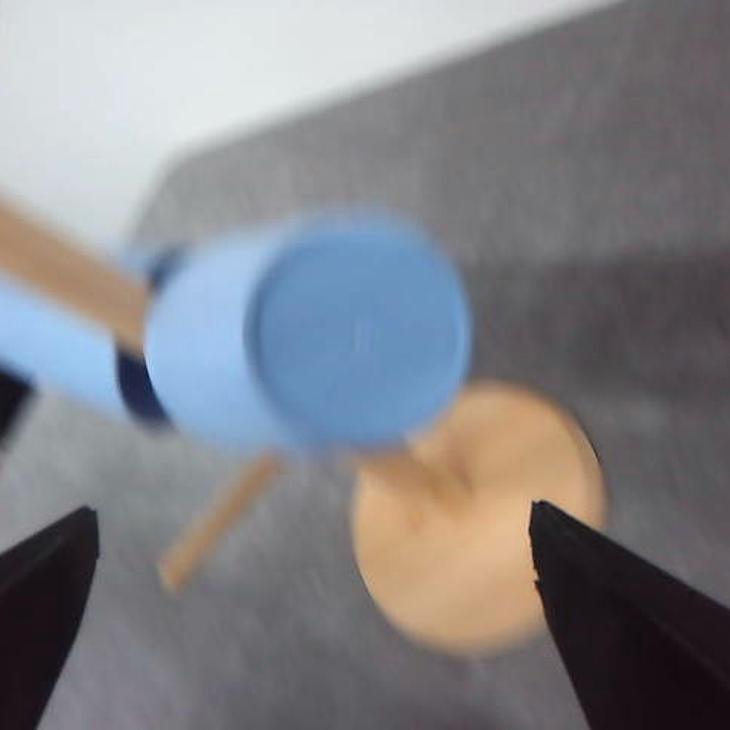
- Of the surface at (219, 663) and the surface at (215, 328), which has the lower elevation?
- the surface at (219, 663)
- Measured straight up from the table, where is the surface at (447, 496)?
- 3.9 cm
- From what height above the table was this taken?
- 33.0 cm
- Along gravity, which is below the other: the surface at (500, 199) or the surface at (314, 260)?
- the surface at (500, 199)
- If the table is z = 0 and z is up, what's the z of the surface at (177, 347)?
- 24.6 cm
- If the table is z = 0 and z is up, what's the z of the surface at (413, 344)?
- 21.6 cm
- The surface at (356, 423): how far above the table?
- 21.9 cm
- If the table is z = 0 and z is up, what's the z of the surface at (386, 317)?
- 22.5 cm
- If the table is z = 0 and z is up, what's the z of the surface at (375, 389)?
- 21.8 cm
